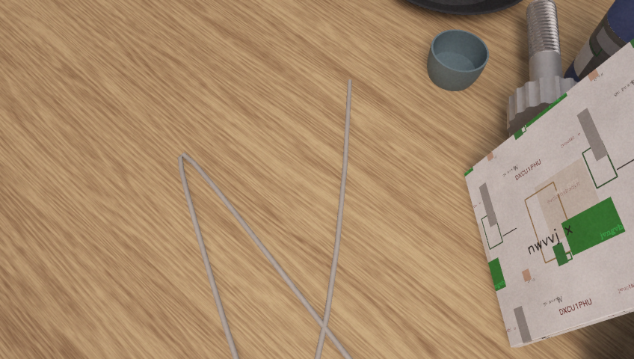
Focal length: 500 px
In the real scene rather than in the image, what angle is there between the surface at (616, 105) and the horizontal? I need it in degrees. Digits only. 70
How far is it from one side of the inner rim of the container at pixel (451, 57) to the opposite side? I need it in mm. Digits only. 36
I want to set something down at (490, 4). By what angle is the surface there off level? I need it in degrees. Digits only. 26
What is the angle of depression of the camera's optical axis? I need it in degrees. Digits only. 60
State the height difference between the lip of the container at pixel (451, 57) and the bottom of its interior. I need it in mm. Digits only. 18
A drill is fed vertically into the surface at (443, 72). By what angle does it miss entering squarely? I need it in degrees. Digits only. 88
